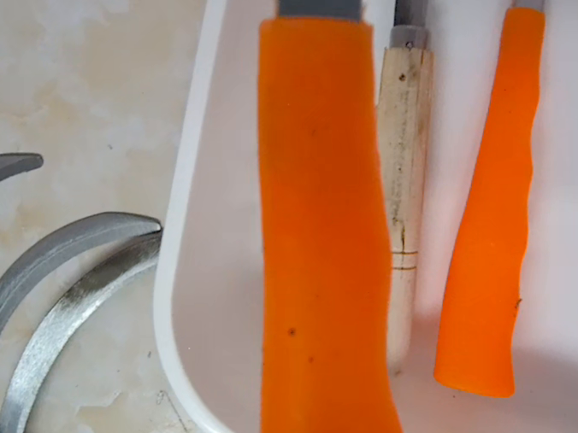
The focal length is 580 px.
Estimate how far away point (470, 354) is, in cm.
22.6
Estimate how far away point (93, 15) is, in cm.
28.5
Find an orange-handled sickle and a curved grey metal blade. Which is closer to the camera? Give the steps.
Orange-handled sickle: at (492, 237), depth ≈ 22.5 cm
Curved grey metal blade: at (133, 259), depth ≈ 28.9 cm
Compare the depths: 22.5 < 28.9
Closer: orange-handled sickle
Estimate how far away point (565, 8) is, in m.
0.236
